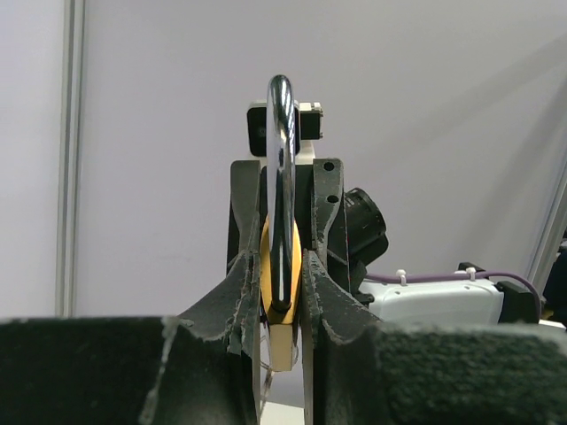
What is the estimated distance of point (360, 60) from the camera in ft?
2.181

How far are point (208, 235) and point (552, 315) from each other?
5.681ft

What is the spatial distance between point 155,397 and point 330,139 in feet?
2.282

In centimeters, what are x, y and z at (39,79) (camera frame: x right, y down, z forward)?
(-46.1, -25.8, 64.7)

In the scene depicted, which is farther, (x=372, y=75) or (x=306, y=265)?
(x=372, y=75)

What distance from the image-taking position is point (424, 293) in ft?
1.228

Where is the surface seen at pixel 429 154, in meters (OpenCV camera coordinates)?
(0.290, -0.123, 0.690)

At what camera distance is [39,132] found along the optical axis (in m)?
0.668

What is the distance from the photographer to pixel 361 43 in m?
0.658

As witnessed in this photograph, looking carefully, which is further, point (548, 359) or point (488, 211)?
point (488, 211)

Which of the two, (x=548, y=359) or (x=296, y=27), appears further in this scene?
(x=296, y=27)

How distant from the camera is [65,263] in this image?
781 mm

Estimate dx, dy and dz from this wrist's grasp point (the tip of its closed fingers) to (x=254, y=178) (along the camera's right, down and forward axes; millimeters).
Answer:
(-20, -44, 93)

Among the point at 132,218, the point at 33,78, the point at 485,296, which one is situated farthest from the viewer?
the point at 132,218

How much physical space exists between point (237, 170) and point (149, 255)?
0.613 metres

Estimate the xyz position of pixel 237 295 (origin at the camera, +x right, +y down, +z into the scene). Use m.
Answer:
(-0.012, 0.021, 0.093)

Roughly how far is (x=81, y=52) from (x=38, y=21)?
0.275 ft

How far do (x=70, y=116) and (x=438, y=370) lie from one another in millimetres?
856

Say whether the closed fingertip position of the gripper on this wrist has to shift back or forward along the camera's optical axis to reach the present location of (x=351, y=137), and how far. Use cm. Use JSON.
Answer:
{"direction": "forward", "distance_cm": 54.6}

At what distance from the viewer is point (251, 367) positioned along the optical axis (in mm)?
89

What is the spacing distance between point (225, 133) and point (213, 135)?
0.98 inches

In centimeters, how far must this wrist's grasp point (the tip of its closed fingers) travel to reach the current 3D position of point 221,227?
62.3

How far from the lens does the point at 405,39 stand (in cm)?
65.1

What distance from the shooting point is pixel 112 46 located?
2.284ft

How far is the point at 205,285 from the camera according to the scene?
800mm

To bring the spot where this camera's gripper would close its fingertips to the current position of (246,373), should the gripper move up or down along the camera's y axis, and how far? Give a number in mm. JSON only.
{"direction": "down", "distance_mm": 19}

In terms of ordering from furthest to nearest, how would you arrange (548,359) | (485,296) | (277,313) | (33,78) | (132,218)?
(132,218), (33,78), (485,296), (277,313), (548,359)
